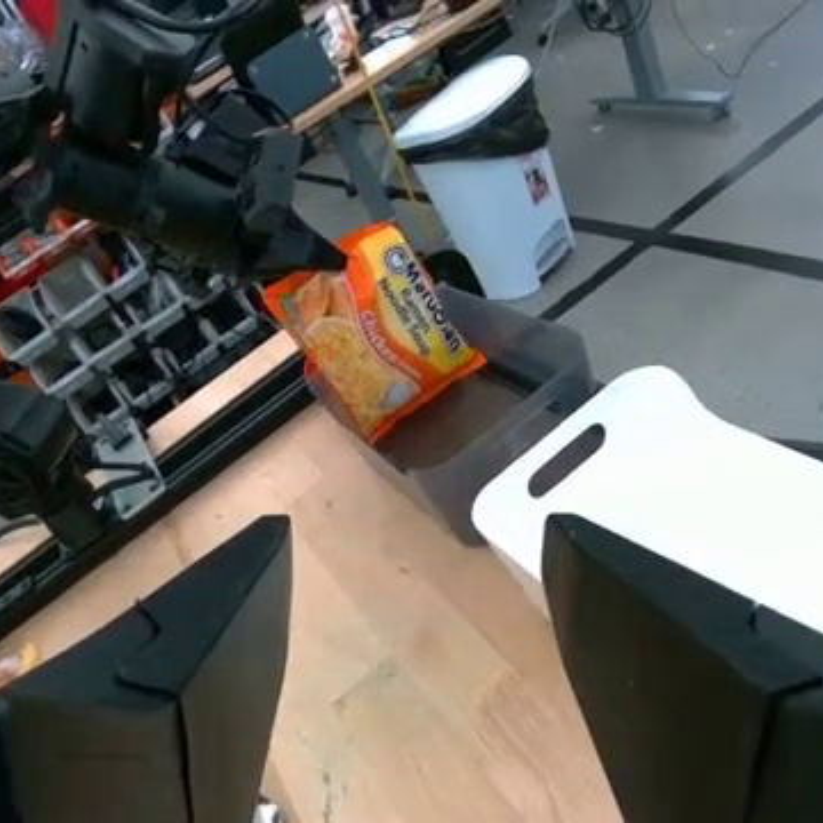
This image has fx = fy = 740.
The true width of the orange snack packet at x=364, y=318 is 0.113 m.
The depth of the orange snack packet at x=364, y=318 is 0.552 m.
